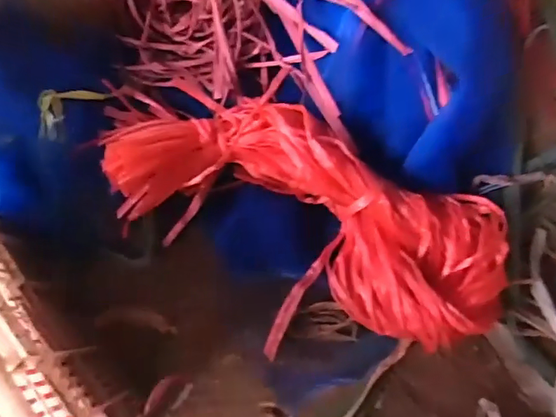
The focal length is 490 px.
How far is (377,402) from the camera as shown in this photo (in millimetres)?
667

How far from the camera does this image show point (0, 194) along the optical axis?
59.8 centimetres

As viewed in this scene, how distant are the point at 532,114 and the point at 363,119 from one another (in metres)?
0.28

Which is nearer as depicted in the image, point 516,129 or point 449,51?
point 449,51

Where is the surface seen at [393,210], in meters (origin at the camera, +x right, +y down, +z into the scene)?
(0.148, 0.003, 0.638)

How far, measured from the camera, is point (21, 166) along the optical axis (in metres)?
0.64

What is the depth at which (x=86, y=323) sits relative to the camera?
0.62 m

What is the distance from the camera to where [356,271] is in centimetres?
64.2

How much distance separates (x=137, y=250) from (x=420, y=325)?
38.3 centimetres

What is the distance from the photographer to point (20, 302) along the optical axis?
536mm

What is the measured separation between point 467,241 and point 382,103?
215 mm

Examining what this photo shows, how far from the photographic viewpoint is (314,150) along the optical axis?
61.7 centimetres

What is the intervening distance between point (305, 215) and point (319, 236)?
1.41 inches

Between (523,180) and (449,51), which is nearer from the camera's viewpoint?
(449,51)

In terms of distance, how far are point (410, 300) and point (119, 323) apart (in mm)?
374

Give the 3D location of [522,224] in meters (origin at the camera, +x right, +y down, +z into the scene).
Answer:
(0.350, 0.022, 0.713)

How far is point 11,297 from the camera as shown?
1.739ft

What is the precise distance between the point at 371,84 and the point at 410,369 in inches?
15.31

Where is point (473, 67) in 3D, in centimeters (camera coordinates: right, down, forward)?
(24.9, -18.0, 63.3)

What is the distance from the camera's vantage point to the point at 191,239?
686 mm
